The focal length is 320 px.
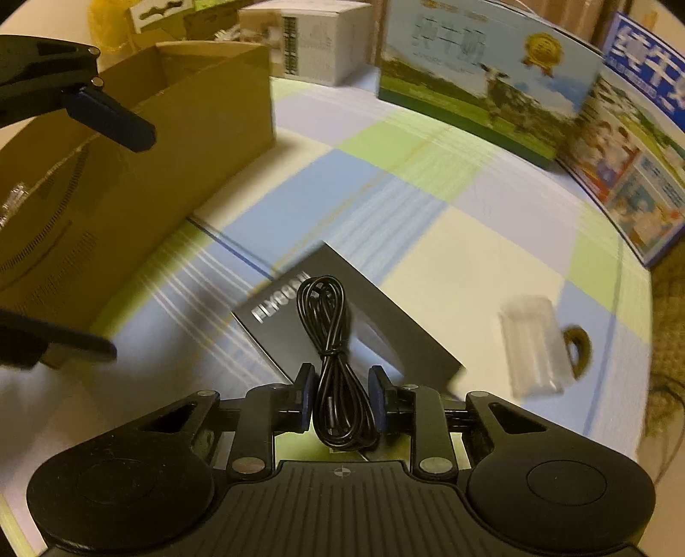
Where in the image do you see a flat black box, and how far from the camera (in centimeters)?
(385, 326), 18.4 centimeters

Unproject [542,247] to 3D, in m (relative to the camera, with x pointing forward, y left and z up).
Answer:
(0.288, -0.212, 0.053)

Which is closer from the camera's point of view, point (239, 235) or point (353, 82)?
point (239, 235)

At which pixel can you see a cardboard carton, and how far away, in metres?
(129, 180), 0.195 metres

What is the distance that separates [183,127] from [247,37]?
339mm

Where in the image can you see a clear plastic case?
(531, 347)

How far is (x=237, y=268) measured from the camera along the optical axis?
0.254 meters

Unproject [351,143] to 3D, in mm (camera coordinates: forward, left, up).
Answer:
(348, -11, 182)

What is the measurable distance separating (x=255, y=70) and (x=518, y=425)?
1.086ft

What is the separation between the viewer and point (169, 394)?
19.7cm

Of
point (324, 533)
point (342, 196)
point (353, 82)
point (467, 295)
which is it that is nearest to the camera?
point (324, 533)

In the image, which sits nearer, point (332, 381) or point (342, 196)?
point (332, 381)

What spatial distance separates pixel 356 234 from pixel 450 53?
0.287 metres

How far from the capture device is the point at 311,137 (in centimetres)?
35.1

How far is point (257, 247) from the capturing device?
265 mm

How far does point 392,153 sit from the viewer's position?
343 mm

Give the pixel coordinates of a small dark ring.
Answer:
(578,343)

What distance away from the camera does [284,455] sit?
18.0 centimetres

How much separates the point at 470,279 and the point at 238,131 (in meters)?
0.262

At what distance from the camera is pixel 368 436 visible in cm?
12.8

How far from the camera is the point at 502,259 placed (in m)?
0.275
